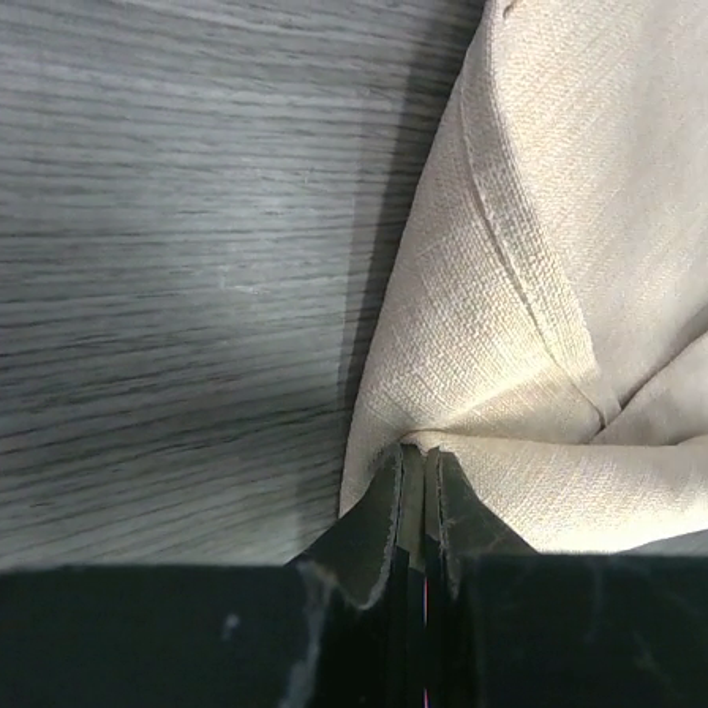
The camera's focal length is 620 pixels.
- How far must you still advance to be level with the cloth at [647, 193] (cm)? Leave out the unit.
= 8.1
- Give the horizontal offset in the image from the fingertips to the cloth at [647, 193]. Give it in cm. Leave out the unit. Use signs: + is right.
= 6.8
